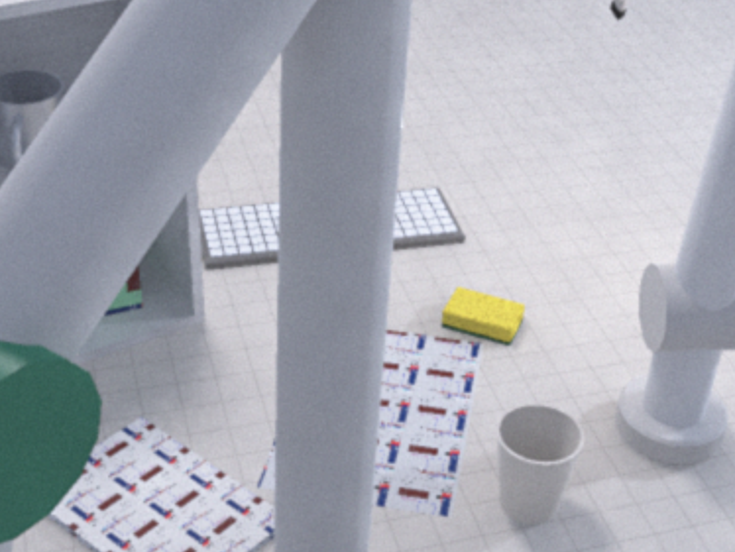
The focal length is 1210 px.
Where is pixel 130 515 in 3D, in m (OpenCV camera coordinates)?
(-0.240, 0.244, 1.248)

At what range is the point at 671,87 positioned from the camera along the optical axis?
2.10 metres

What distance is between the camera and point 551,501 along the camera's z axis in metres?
1.24

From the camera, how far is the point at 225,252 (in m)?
1.62

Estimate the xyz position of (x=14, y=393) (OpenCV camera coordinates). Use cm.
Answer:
(-13.3, 4.5, 46.9)

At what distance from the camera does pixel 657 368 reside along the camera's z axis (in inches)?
51.89

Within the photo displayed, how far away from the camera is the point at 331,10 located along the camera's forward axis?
0.57 meters

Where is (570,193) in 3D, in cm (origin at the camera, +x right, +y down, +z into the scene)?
(30.6, -12.4, 180.3)

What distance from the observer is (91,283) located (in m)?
0.50

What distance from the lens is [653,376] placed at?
1329 mm

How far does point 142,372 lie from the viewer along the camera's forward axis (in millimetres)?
1442

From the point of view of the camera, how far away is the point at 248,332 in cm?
150.8
